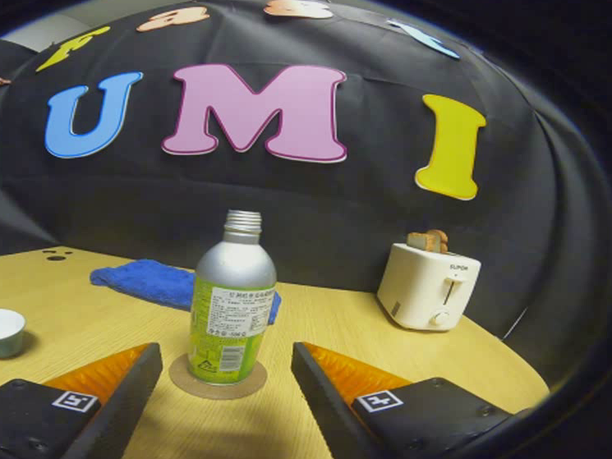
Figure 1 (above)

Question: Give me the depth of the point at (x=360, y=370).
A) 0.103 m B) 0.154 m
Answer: A

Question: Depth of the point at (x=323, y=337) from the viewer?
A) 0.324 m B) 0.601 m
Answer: A

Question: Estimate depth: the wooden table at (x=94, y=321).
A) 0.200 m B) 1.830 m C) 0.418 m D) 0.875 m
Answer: A

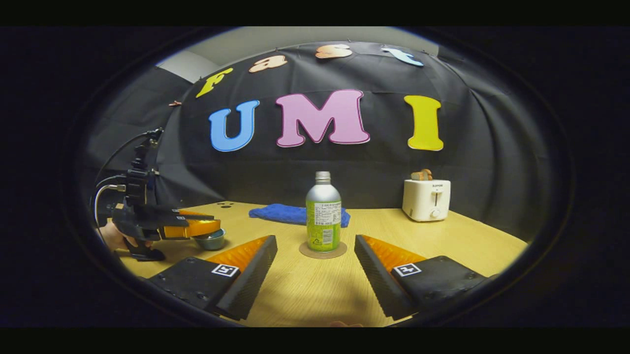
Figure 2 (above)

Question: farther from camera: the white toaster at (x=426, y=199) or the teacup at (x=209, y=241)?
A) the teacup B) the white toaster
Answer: B

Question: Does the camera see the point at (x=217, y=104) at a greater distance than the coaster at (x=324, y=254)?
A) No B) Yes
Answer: B

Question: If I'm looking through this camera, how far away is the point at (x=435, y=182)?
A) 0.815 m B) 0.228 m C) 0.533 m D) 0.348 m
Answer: D

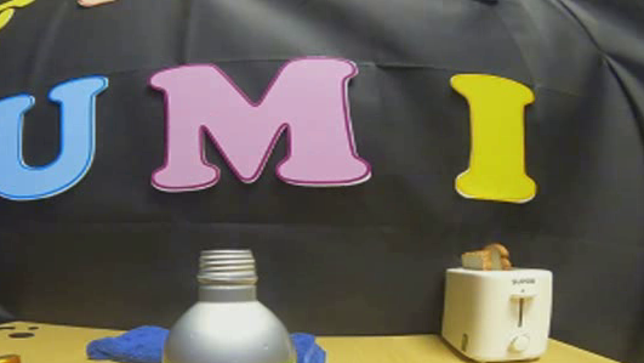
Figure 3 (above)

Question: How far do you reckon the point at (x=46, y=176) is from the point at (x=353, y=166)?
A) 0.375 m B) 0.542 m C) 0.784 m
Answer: B

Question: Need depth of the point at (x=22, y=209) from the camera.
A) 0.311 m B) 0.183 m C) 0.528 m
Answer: C

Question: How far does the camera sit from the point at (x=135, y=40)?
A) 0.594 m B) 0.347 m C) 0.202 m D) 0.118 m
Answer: A

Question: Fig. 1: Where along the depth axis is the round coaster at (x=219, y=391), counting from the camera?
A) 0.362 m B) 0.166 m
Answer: B

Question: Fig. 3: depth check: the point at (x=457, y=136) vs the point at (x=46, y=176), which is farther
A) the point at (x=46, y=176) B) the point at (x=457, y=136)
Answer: B

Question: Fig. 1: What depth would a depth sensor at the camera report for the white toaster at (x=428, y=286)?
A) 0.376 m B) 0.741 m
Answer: A

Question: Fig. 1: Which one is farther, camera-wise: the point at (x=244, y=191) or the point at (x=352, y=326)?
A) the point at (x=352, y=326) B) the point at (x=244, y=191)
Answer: B

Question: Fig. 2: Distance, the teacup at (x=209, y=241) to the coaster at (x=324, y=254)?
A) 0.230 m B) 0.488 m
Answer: A

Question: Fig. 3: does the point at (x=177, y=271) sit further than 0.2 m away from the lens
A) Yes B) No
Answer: A

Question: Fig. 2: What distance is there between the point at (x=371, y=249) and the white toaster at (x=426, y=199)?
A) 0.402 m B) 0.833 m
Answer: A

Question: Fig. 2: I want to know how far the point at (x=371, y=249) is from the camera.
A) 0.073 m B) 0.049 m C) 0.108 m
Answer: C

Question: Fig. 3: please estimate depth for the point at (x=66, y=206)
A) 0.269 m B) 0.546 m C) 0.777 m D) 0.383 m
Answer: B

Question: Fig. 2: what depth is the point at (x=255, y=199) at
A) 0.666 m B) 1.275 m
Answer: A

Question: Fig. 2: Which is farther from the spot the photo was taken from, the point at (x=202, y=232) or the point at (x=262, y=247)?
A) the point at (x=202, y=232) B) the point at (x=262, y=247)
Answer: A

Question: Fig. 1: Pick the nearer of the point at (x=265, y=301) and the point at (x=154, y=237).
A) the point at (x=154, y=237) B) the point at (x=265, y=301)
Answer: B

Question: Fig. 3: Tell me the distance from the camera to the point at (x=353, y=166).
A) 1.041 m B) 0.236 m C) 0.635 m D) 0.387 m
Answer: C

